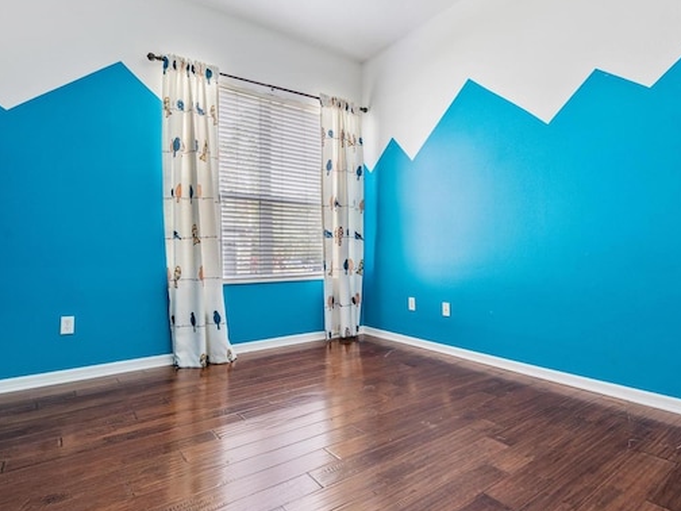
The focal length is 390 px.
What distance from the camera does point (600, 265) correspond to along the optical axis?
2236 millimetres

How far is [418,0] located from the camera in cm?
302

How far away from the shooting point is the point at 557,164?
2444 mm

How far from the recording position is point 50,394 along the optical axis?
2.26 m

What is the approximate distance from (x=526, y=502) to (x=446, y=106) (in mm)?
2787

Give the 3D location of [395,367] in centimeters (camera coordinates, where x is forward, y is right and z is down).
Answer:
(278, 40, 81)

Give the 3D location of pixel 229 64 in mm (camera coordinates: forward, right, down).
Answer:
(3163, -899, -1543)

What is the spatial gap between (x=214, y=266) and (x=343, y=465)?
1901 mm

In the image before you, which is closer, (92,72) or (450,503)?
(450,503)

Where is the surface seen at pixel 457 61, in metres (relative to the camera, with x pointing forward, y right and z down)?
(3.06, 0.92, -1.52)

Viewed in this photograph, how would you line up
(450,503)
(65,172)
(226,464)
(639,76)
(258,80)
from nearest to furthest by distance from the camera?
(450,503)
(226,464)
(639,76)
(65,172)
(258,80)

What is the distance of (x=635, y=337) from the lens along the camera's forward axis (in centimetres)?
209

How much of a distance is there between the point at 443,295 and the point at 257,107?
7.36ft

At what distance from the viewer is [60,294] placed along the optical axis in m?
2.49

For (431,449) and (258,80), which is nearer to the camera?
(431,449)

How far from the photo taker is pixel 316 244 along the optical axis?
3.69 meters

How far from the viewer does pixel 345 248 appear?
3.69 metres

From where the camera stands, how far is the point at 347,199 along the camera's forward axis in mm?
3698

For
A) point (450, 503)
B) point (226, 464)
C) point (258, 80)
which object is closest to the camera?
point (450, 503)

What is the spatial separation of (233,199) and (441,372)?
6.92 ft

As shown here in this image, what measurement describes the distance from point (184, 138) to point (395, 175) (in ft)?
6.02

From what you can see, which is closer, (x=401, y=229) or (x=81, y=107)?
(x=81, y=107)

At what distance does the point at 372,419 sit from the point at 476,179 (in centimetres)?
195
